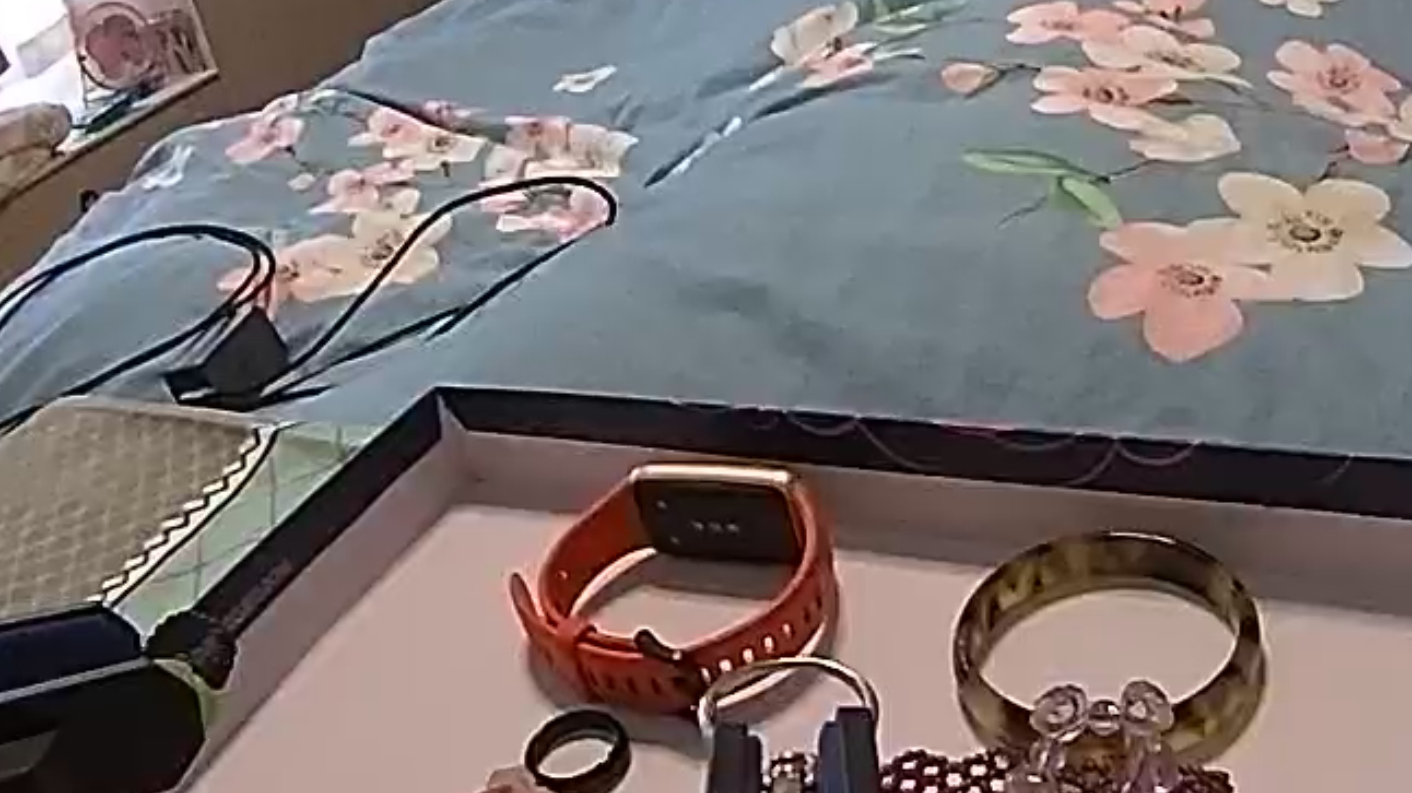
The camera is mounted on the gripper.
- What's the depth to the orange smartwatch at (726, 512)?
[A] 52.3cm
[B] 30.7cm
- B
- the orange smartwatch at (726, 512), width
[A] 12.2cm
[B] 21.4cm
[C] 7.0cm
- C
